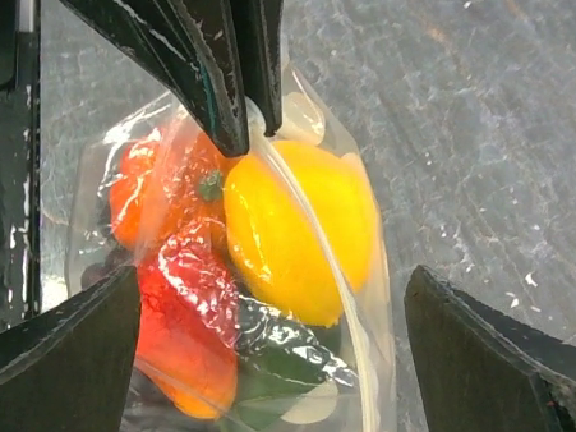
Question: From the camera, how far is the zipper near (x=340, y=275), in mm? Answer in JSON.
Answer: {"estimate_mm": 210}

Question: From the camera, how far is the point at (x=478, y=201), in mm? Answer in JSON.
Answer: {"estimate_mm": 440}

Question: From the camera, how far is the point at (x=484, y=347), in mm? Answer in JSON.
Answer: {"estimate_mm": 93}

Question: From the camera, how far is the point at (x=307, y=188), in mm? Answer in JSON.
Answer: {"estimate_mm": 226}

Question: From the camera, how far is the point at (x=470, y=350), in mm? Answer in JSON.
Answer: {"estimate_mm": 100}

